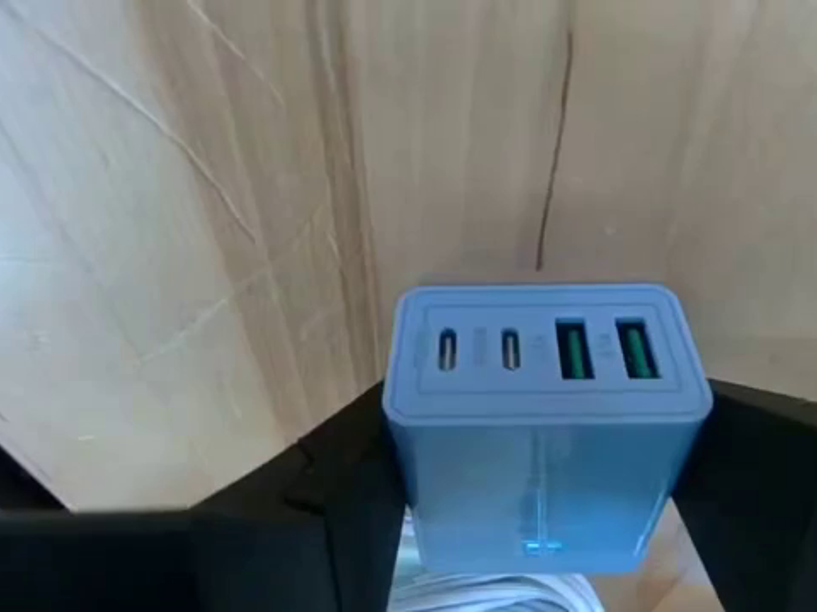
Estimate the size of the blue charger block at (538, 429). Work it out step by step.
True span ≈ 4.2 cm
Endpoints: (390, 429), (700, 429)
Span in the image = 700 − 390 = 310 px
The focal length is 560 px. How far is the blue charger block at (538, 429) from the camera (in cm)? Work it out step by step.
Depth = focal length × true span ÷ span in the image = 560 × 4.2 ÷ 310 = 7.6 cm
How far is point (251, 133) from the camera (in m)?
0.07
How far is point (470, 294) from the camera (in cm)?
8.8
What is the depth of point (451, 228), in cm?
8.4
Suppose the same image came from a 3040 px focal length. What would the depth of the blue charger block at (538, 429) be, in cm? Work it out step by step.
Depth = focal length × true span ÷ span in the image = 3040 × 4.2 ÷ 310 = 41.2 cm
